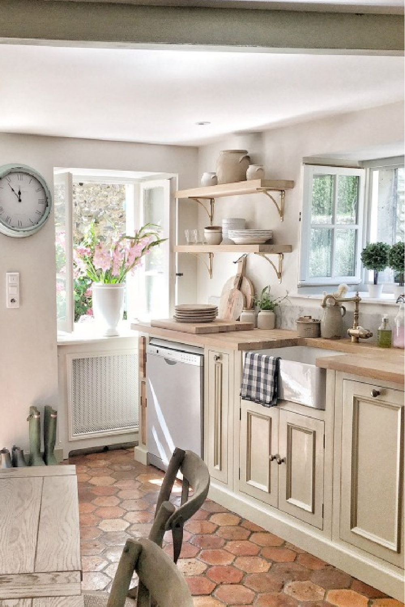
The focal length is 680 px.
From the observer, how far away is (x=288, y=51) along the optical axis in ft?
7.45

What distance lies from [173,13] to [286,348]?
8.05 feet

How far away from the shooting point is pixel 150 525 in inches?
154

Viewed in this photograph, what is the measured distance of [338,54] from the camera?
2.33 m

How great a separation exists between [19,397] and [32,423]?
270mm

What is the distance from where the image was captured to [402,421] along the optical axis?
117 inches

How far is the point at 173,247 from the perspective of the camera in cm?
542

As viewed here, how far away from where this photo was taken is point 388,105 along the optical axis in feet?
12.5

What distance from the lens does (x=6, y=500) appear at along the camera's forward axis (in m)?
2.28

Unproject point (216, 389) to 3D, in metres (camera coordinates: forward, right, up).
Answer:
(4.20, 0.09, -0.53)

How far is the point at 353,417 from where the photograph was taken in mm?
3211

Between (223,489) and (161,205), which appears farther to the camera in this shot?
(161,205)

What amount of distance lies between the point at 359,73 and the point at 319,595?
237 centimetres

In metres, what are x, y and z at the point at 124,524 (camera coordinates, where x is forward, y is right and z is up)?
(3.91, -0.45, -1.27)

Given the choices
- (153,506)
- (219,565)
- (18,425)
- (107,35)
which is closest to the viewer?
(107,35)

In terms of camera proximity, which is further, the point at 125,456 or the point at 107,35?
the point at 125,456

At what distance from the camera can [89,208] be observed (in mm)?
5801

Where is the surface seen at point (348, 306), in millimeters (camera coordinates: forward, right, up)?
(4219, 902, -21)

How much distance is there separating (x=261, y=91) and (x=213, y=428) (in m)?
2.02

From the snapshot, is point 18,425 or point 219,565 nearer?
point 219,565

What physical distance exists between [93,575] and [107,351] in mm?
2234

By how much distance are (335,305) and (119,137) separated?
2090 mm

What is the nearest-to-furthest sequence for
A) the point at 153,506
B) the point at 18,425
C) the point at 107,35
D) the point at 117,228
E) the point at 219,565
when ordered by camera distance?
1. the point at 107,35
2. the point at 219,565
3. the point at 153,506
4. the point at 18,425
5. the point at 117,228
